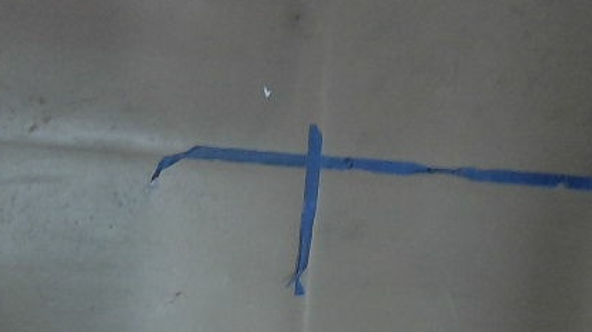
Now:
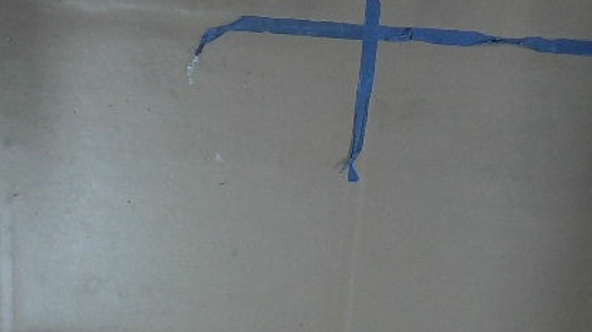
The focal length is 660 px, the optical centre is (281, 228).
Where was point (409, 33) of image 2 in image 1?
[350, 162]
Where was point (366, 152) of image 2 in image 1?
[312, 268]
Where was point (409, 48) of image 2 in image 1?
[350, 176]
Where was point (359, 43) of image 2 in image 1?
[303, 170]
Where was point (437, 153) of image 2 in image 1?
[379, 272]
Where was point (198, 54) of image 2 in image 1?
[154, 178]
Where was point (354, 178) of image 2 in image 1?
[300, 291]
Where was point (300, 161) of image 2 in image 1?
[249, 275]
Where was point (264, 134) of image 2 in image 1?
[216, 250]
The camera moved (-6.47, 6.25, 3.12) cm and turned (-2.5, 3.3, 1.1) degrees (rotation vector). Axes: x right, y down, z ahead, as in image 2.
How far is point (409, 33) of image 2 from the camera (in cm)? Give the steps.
Match in image 1: (350, 162)
Lens distortion: small
With the camera's turn undone = (350, 162) rotated by (2.5, -3.3, -1.1) degrees = (310, 132)
Shift in x = 310 − 409 = -99 px
Pixels from centre = 310 − 281 = 29 px
Depth = (focal length × move right − pixels from centre × move ahead) / shift = (660 × (-6.47) − 29 × 3.12) / (-99) = (-4270.2 − 90.48) / (-99) = -4360.68 / (-99) = 44.0 cm
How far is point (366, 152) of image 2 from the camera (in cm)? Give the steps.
Match in image 1: (312, 268)
Lens distortion: small
With the camera's turn undone = (312, 268) rotated by (2.5, -3.3, -1.1) degrees = (274, 239)
Shift in x = 274 − 366 = -92 px
Pixels from centre = 274 − 281 = -7 px
Depth = (focal length × move right − pixels from centre × move ahead) / shift = (660 × (-6.47) − (-7) × 3.12) / (-92) = (-4270.2 − (-21.84)) / (-92) = -4248.36 / (-92) = 46.2 cm
